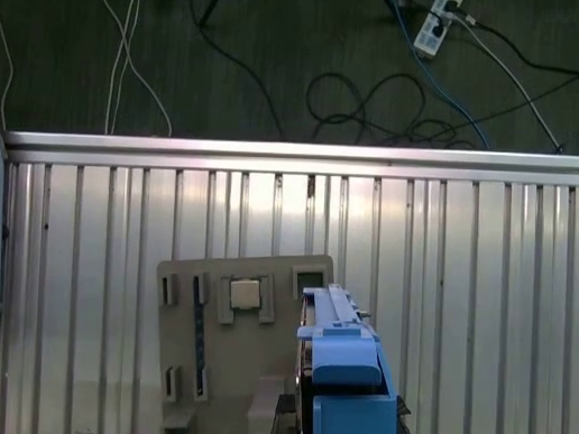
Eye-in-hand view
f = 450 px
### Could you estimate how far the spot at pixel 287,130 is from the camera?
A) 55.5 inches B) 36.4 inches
A)

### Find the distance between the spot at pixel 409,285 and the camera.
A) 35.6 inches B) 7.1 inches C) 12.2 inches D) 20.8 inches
D)

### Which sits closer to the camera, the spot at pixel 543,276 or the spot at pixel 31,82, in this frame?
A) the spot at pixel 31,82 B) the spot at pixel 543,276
B)

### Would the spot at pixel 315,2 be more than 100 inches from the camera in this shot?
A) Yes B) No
B)

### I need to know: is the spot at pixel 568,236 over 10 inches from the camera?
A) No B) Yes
B)

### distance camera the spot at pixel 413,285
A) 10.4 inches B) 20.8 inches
B)

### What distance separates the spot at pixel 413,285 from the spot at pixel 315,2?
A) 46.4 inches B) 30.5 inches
A)

